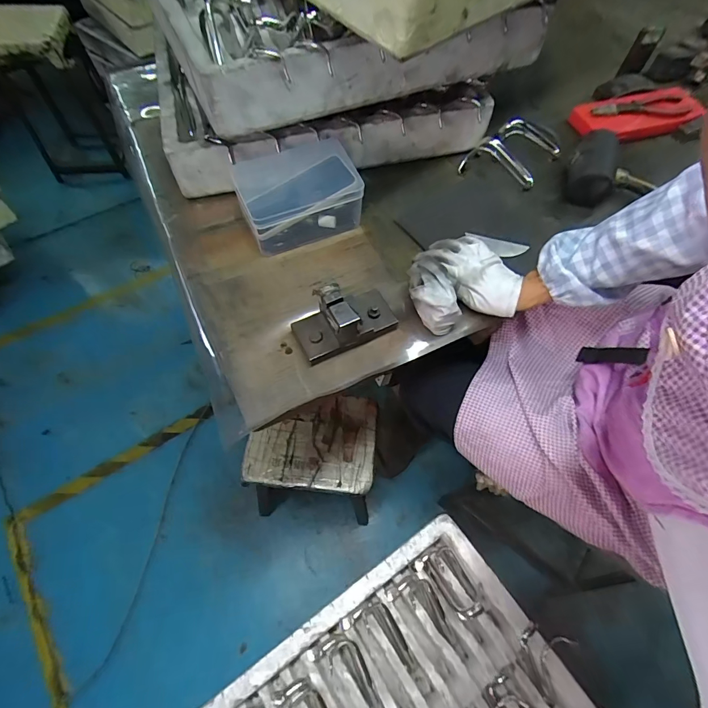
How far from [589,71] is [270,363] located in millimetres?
1446

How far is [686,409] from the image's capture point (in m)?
0.26

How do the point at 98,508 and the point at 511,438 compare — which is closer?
the point at 511,438

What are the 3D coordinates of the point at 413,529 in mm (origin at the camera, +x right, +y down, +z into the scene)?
(173, 508, 1136)

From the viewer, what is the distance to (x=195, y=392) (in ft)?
4.41

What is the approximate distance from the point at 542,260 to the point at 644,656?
3.364ft

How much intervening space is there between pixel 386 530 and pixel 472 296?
2.798 feet

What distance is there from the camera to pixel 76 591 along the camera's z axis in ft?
3.56

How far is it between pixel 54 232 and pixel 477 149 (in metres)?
1.77

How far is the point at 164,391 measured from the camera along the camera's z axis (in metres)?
1.36

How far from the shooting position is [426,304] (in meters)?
0.51

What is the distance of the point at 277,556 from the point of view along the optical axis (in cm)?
111.4

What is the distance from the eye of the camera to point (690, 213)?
38.7 cm

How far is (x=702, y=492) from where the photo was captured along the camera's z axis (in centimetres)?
22.5

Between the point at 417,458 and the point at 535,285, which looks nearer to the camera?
the point at 535,285

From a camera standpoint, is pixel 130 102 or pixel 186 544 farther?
pixel 186 544

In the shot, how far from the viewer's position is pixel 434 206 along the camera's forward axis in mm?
678

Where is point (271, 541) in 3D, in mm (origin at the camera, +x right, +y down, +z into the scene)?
(-239, 543, 1138)

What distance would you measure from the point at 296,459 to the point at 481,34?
2.669ft

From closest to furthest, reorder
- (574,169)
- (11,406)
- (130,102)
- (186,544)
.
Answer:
(574,169)
(130,102)
(186,544)
(11,406)

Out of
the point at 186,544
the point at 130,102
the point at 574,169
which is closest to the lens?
the point at 574,169

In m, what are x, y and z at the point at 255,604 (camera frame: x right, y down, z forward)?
(-0.260, 0.658, 1.031)

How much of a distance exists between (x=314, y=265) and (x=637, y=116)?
73.8 centimetres
